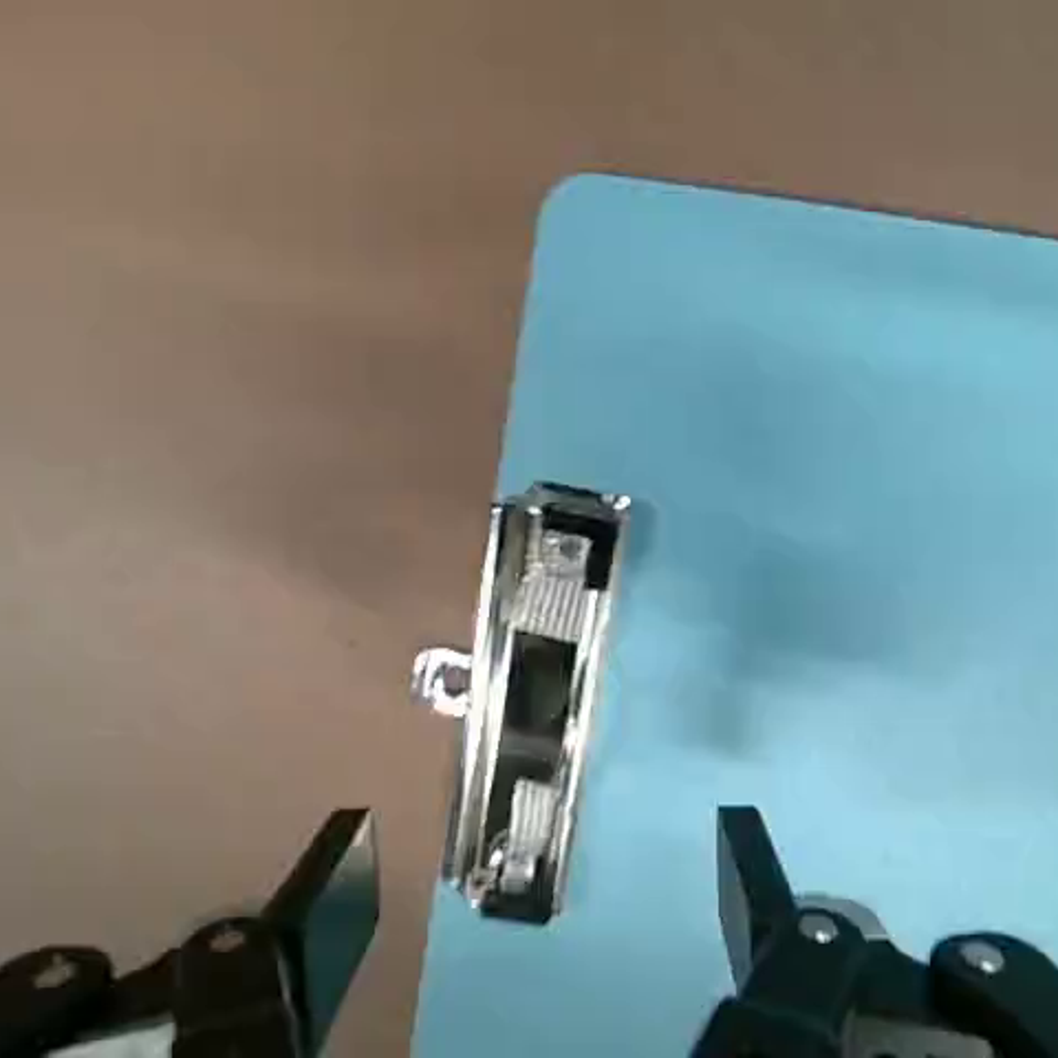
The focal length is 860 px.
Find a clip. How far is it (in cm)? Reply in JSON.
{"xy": [532, 702], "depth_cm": 17.5}
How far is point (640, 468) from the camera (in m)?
0.182
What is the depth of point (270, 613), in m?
0.213
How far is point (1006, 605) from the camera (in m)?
0.171
